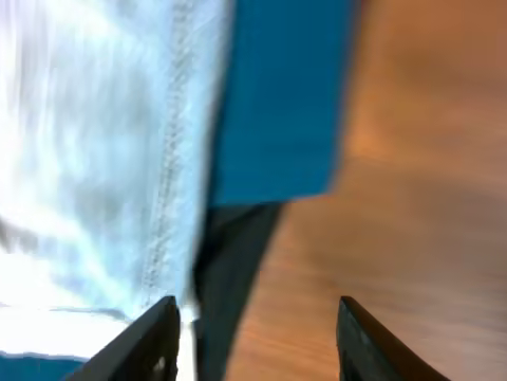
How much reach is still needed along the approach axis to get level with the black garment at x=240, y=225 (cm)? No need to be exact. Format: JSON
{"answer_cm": 10}
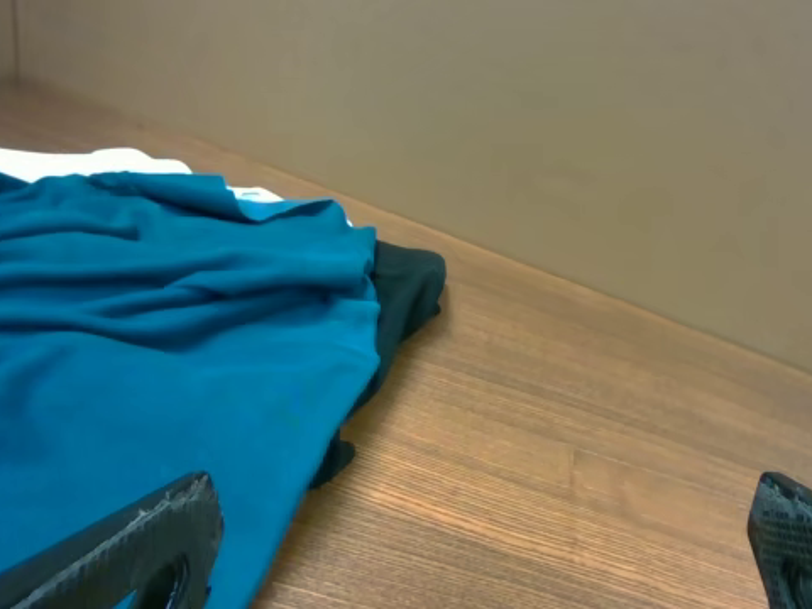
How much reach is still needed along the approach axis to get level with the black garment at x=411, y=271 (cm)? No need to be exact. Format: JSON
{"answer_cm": 35}
